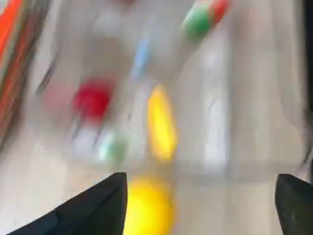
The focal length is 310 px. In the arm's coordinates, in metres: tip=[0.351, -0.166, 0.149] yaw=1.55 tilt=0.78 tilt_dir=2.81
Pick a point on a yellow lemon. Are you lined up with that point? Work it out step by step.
Yellow lemon: pixel (144, 219)
Going straight down, the gripper lands at: (132, 222)
Offset right in the picture ≈ 0.008 m
Offset up in the picture ≈ 0.002 m
Picture right, in the arm's axes = (cos(yaw), sin(yaw)) = (cos(1.55), sin(1.55)) = (0.021, 1.000)
Picture up, in the arm's axes = (-sin(yaw), cos(yaw)) = (-1.000, 0.021)
Move = offset right * picture right + offset up * picture up = 0.008 * (0.021, 1.000) + 0.002 * (-1.000, 0.021) = (-0.002, 0.008) m
Goal = tip + move = (0.351, -0.166) + (-0.002, 0.008) = (0.349, -0.158) m
Length of the move = sqrt((-0.002)^2 + 0.008^2) = 0.008 m
Lined up (within 0.02 m)? 0.008 < 0.02, so yes
